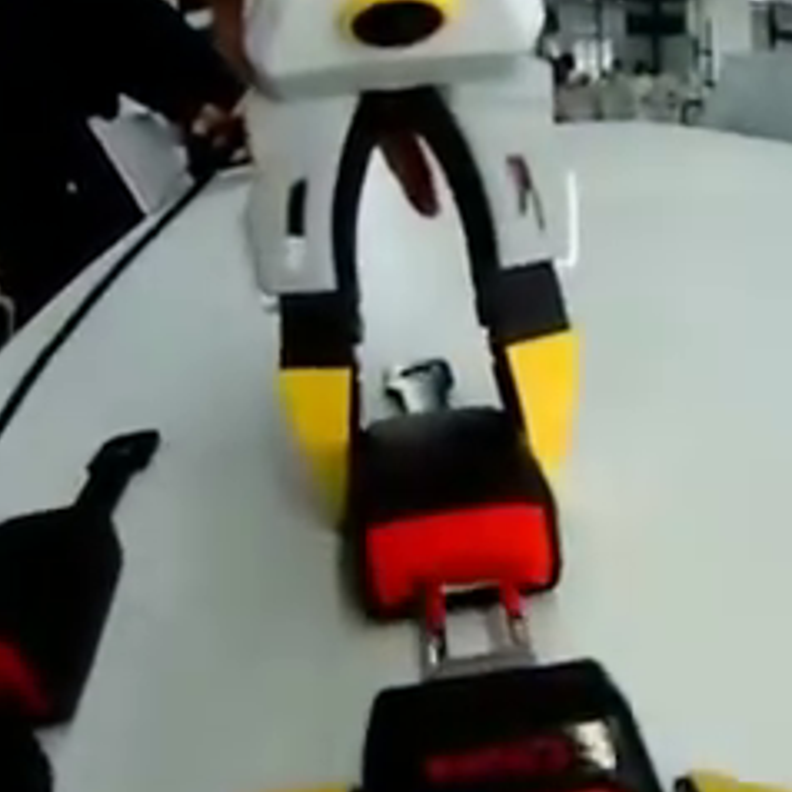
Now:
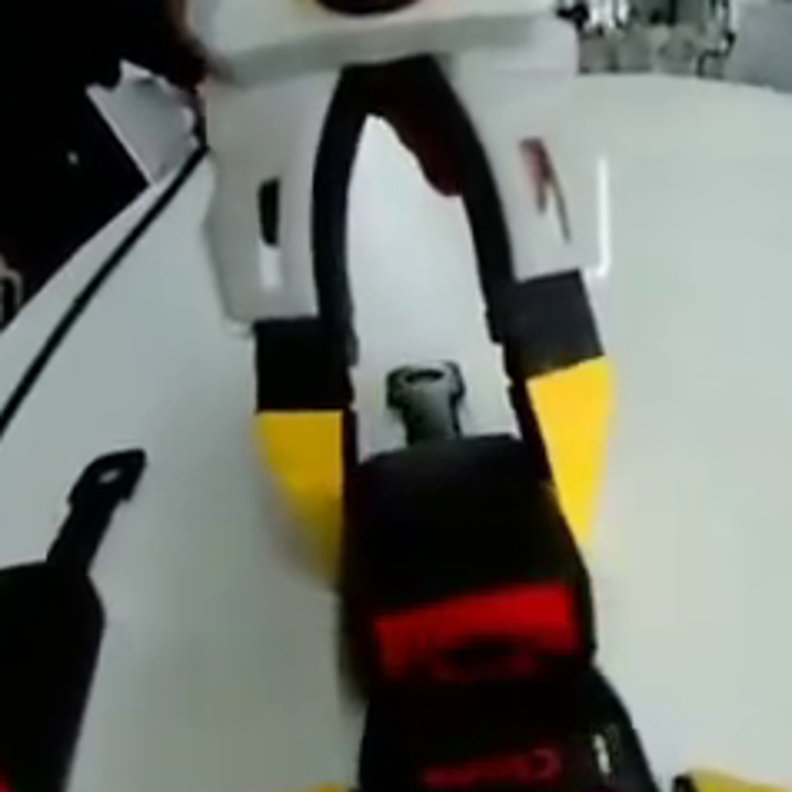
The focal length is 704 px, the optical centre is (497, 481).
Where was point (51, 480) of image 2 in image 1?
[65, 458]
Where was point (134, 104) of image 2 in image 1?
[132, 139]
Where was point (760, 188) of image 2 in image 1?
[733, 221]
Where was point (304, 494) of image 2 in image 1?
[315, 448]
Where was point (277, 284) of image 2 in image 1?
[302, 265]
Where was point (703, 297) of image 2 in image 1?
[674, 310]
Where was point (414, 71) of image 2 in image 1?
[419, 98]
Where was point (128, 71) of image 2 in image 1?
[126, 106]
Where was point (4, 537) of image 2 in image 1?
[23, 502]
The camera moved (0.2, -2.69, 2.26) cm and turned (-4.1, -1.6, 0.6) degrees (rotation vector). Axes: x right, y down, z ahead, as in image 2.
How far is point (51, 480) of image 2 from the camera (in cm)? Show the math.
In image 1: (65, 458)
Lens distortion: too large to triangulate
Estimated depth ≈ 23.8 cm
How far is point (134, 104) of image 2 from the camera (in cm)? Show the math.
In image 1: (132, 139)
Lens distortion: too large to triangulate
Estimated depth ≈ 103.0 cm
